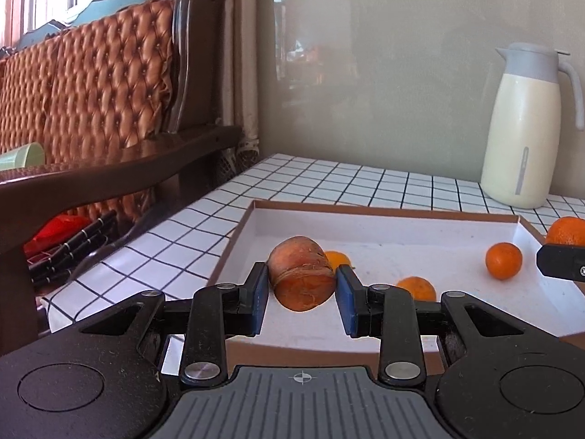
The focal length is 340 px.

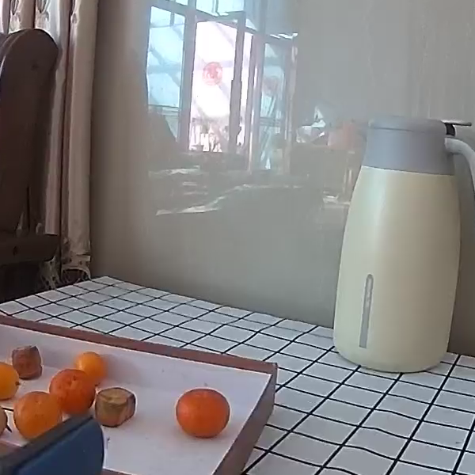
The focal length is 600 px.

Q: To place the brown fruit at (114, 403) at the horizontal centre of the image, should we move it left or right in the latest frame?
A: right
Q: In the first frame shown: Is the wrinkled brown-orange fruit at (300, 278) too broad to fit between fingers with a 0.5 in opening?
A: yes
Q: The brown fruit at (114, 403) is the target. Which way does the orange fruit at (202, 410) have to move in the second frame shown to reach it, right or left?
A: left
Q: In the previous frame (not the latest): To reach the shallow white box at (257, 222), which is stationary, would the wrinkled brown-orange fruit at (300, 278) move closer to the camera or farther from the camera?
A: farther
